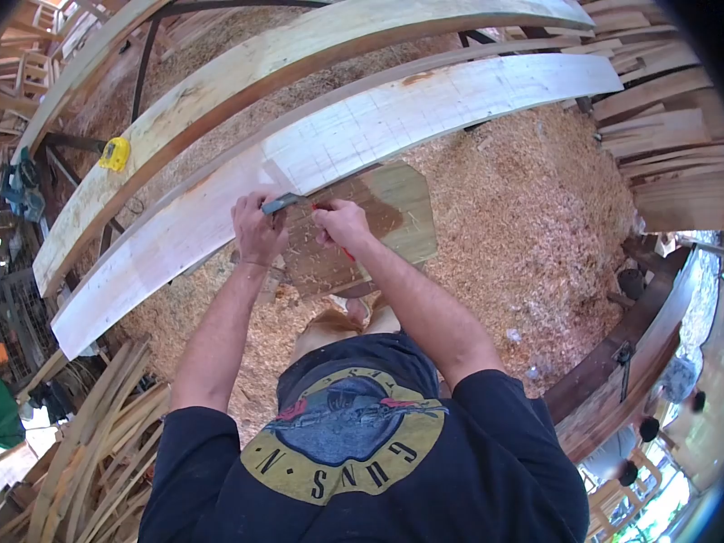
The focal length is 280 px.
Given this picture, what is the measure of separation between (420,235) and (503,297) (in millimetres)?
899

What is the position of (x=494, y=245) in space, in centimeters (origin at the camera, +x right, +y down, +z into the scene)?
(68.0, -14.1, 131.5)

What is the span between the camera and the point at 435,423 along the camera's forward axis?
0.250 m

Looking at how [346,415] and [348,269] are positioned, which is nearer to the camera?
[346,415]

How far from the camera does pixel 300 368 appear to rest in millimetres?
570

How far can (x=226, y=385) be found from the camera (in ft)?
1.079

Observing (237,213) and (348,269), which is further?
(348,269)

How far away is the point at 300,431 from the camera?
25.5cm

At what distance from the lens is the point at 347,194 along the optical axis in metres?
0.689

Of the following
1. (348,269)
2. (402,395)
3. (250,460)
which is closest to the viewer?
(250,460)

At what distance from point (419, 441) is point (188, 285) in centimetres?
152.0

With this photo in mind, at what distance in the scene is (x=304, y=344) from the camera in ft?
2.210

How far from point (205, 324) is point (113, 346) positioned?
6.069ft

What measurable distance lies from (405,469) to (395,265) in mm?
286

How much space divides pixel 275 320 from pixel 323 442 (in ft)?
4.064

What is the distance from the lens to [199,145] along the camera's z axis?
1.130 m

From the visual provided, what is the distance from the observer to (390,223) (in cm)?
71.2

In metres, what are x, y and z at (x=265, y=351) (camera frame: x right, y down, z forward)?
(-0.523, 0.436, 1.420)

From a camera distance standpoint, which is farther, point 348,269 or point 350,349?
point 348,269

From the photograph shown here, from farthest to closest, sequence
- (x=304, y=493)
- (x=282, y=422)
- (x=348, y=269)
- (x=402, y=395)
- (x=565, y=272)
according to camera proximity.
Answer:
1. (x=565, y=272)
2. (x=348, y=269)
3. (x=402, y=395)
4. (x=282, y=422)
5. (x=304, y=493)

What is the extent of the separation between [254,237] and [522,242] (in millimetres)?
1340

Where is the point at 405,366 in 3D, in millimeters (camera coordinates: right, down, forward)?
(93, 196, 553)

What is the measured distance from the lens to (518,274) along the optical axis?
131.0 cm
